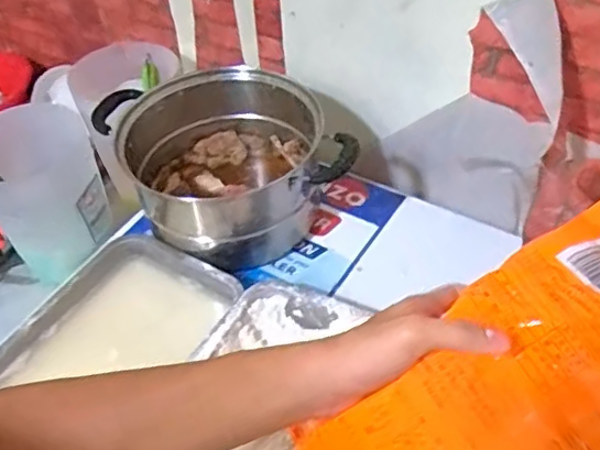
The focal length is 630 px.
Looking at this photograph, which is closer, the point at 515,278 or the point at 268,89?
the point at 515,278

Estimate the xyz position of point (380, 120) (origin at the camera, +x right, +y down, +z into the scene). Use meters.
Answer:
(0.119, -0.155, 0.939)

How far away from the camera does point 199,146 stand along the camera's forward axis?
908 millimetres

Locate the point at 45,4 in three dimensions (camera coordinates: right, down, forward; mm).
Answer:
(-451, -390, 1130)

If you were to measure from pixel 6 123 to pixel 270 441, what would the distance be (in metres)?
0.58

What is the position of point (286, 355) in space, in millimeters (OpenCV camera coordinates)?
(-8, 84, 407)

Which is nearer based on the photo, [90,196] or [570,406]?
[570,406]

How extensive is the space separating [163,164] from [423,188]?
37.2 cm

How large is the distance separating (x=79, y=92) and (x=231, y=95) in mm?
411

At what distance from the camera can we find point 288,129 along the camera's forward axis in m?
0.90

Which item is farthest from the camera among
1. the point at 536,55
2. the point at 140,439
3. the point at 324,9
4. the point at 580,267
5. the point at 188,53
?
the point at 188,53

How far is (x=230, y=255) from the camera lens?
781mm

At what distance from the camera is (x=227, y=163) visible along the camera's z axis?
2.940 feet

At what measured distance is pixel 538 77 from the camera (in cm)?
70.8

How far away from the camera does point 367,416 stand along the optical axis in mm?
406

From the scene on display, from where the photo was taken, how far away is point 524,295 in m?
0.42

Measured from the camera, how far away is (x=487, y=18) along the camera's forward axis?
0.72 meters

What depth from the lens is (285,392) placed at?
0.40 meters

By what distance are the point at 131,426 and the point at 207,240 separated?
0.39m

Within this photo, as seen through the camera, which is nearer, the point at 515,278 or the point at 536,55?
the point at 515,278

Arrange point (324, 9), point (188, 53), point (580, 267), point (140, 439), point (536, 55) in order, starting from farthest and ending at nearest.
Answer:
point (188, 53) → point (324, 9) → point (536, 55) → point (580, 267) → point (140, 439)

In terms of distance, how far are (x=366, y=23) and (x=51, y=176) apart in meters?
0.47

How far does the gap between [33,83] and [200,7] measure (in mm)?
396
